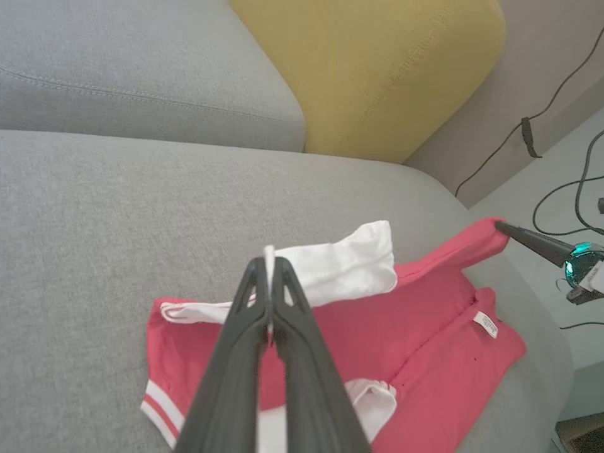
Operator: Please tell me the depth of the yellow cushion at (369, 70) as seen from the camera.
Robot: About 62.0 centimeters.
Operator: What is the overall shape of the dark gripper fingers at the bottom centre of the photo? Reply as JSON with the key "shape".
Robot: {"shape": "long and tapered"}
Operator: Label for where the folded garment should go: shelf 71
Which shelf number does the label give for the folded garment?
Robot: Shelf 71
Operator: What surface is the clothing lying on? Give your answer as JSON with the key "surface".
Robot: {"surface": "grey fabric sofa"}
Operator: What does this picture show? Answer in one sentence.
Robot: A red and white garment lies on a grey sofa with a yellow cushion behind it, while a gripper reaches in from the bottom and another one holds part of the red fabric at the right.
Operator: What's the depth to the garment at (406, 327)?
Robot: 32.3 centimeters, roughly.
